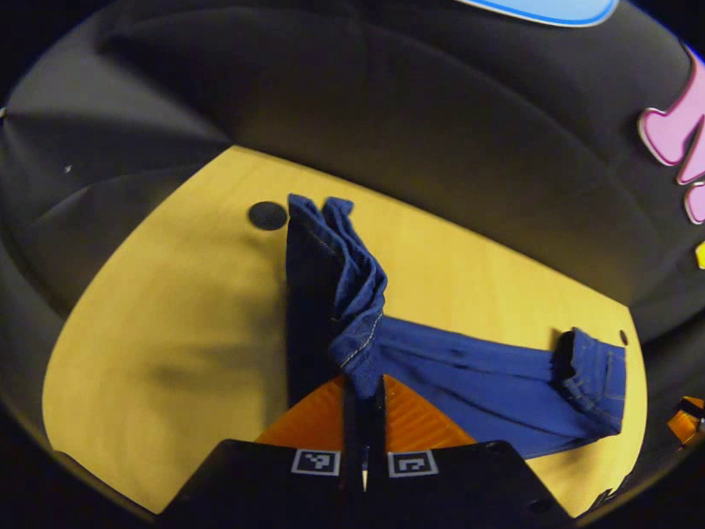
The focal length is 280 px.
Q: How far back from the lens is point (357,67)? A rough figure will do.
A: The camera sees point (357,67) at a depth of 19cm.
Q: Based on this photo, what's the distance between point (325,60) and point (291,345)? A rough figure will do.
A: The direct distance between point (325,60) and point (291,345) works out to 30cm.
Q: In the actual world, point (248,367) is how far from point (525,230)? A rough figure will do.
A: Going straight from point (248,367) to point (525,230) covers 41cm.
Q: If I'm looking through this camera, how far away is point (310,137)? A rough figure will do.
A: The depth of point (310,137) is 30cm.
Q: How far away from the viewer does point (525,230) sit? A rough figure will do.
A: The image puts point (525,230) at a depth of 35cm.
